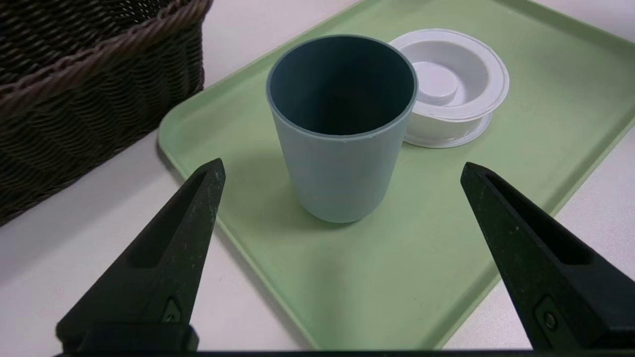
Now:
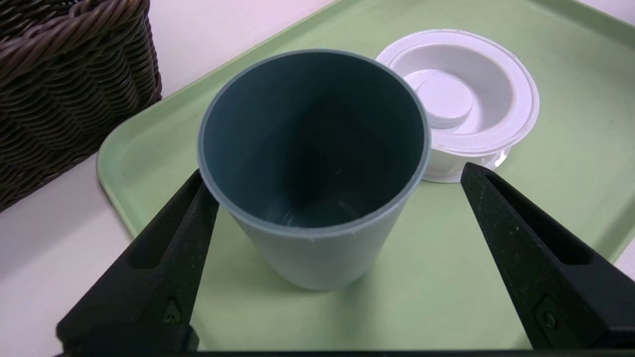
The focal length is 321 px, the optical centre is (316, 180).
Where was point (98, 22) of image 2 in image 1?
[177, 21]
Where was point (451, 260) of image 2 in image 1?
[443, 205]
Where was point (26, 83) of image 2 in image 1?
[125, 66]
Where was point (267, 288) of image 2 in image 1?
[298, 227]
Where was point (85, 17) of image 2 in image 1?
[169, 18]
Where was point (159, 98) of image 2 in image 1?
[202, 88]
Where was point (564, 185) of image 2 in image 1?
[533, 148]
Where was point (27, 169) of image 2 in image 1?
[105, 141]
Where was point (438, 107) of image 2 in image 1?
[431, 88]
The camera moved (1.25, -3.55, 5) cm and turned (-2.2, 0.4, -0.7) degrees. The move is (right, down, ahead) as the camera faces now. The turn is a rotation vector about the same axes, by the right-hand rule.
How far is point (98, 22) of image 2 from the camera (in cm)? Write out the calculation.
In image 1: (177, 21)
Lens distortion: small
Corrected for the turn = (177, 21) rotated by (2.2, -0.4, 0.7) degrees = (174, 3)
Parallax in x = 174 − 98 = 76 px
Pixels from centre = 174 − 316 = -142 px
Depth = (focal length × move right − pixels from centre × move ahead) / parallax = (321 × 1.25 − (-142) × 5) / 76 = (401.25 − (-710)) / 76 = 1111.25 / 76 = 14.6 cm
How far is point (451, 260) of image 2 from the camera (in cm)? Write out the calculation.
In image 1: (443, 205)
Lens distortion: small
Corrected for the turn = (443, 205) rotated by (2.2, -0.4, 0.7) degrees = (440, 194)
Parallax in y = 194 − 260 = -66 px
Pixels from centre = 194 − 180 = 14 px
Depth = (focal length × move down − pixels from centre × move ahead) / parallax = (321 × (-3.55) − 14 × 5) / (-66) = (-1139.55 − 70) / (-66) = -1209.55 / (-66) = 18.3 cm
